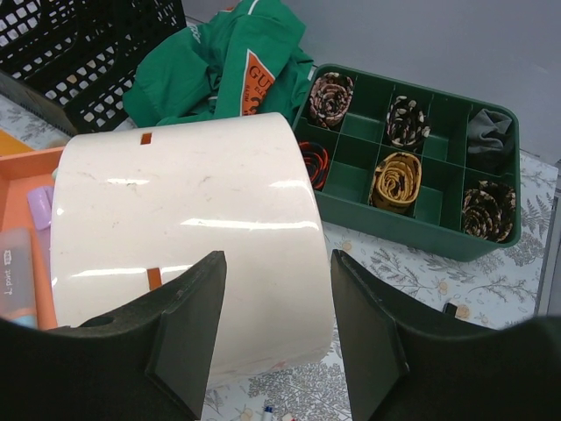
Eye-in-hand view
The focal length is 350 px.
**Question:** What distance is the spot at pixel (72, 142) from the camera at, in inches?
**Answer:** 9.7

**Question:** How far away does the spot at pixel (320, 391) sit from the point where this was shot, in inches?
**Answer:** 15.6

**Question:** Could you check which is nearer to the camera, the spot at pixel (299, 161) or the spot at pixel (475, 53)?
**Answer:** spot at pixel (299, 161)

